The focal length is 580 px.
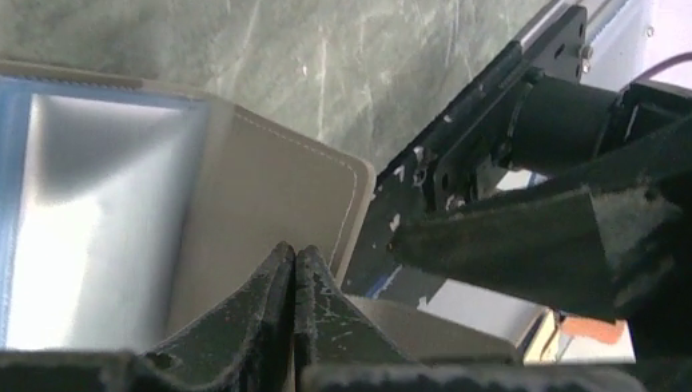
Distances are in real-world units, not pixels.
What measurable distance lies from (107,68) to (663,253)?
0.16 metres

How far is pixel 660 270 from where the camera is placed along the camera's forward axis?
15.4 cm

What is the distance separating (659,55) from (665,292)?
21.48 inches

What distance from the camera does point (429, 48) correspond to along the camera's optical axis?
0.30m

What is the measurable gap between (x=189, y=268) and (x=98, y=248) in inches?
1.26

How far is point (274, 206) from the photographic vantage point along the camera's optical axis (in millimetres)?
176

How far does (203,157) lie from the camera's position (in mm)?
192

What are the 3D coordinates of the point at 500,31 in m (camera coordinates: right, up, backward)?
(0.092, 0.099, -0.349)

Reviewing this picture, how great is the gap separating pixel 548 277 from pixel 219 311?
0.323ft

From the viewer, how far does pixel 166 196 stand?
189mm

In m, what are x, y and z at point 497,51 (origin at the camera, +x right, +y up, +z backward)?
(0.093, 0.089, -0.356)

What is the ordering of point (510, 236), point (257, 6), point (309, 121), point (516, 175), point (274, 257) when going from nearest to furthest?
point (274, 257)
point (510, 236)
point (257, 6)
point (309, 121)
point (516, 175)

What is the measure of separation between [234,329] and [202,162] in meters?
0.11

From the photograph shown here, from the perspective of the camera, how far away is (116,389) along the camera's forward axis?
0.109 feet

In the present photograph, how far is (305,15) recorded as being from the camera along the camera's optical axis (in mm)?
222

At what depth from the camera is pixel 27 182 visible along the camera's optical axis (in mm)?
153

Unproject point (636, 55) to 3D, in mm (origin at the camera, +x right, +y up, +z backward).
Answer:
(296, 144, -597)

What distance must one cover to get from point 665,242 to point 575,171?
0.03 meters

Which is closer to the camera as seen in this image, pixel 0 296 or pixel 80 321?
pixel 0 296

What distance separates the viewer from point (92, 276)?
178 mm

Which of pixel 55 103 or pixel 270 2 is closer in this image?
pixel 55 103

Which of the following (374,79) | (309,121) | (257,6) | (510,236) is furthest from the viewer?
(374,79)

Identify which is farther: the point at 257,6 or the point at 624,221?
the point at 257,6
